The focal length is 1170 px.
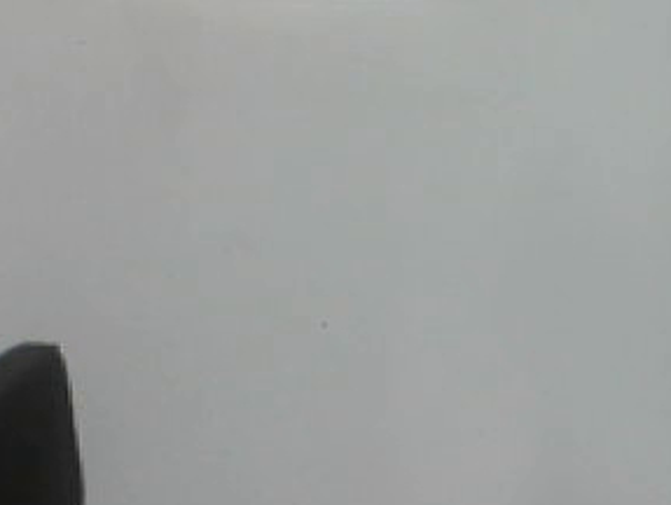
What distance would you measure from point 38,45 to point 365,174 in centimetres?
12.9

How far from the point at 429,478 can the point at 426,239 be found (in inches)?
2.93

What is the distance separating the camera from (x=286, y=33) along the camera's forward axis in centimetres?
41.3

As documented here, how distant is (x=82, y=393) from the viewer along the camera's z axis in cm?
35.8

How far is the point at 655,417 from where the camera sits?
0.338 m

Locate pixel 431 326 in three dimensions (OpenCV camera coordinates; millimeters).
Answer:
(29, 22, 357)

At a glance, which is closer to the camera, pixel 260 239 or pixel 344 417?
pixel 344 417

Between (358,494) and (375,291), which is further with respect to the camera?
(375,291)

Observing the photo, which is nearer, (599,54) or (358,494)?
(358,494)

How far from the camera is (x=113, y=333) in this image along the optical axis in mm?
366

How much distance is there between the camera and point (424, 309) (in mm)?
360

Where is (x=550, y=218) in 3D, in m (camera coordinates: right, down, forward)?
(0.068, -0.010, 0.370)

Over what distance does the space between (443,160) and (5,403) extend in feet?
0.937

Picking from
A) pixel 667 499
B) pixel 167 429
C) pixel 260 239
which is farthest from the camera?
pixel 260 239

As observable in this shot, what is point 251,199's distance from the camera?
383mm

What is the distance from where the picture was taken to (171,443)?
0.349m

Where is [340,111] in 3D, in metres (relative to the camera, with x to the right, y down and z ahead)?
(0.001, -0.048, 0.396)

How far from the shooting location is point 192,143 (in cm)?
39.5

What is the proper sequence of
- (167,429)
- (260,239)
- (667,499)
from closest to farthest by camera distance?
(667,499)
(167,429)
(260,239)

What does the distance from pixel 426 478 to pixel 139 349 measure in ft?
0.308

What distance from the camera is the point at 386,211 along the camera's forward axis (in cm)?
37.7

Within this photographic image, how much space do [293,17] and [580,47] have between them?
0.340 feet
